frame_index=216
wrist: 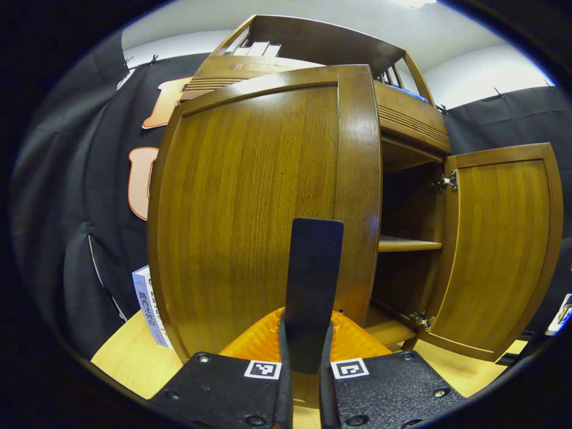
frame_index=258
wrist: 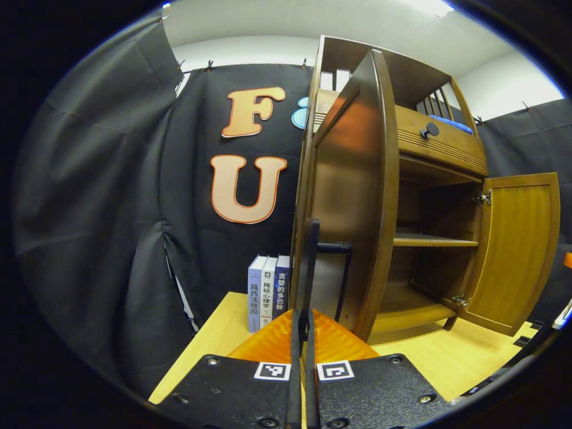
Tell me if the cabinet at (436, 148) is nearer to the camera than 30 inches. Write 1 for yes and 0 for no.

1

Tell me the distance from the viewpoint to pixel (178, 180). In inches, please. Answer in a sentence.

In camera coordinates, pixel (178, 180) has a depth of 30 inches.

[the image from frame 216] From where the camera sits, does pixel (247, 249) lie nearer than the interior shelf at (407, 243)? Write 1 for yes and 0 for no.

1

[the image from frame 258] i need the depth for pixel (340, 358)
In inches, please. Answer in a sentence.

The depth of pixel (340, 358) is 3 inches.

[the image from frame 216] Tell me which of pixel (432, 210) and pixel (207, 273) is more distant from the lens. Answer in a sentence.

Comparing how far pixel (432, 210) and pixel (207, 273) are from the camera, the farther is pixel (432, 210).

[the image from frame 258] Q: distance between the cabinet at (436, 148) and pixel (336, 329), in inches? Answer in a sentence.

The segment joining the cabinet at (436, 148) and pixel (336, 329) has a length of 20 inches.

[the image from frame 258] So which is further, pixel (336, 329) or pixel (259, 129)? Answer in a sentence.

Checking pixel (336, 329) against pixel (259, 129), the farther from the camera turns out to be pixel (259, 129).

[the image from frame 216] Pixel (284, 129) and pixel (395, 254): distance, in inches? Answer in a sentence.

The estimated distance from pixel (395, 254) to pixel (284, 129) is 20 inches.

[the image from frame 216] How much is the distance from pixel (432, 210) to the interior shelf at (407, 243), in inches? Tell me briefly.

Straight-line distance, pixel (432, 210) to the interior shelf at (407, 243): 5 inches.

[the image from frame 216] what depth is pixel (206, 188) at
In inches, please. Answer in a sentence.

The camera sees pixel (206, 188) at a depth of 7 inches.

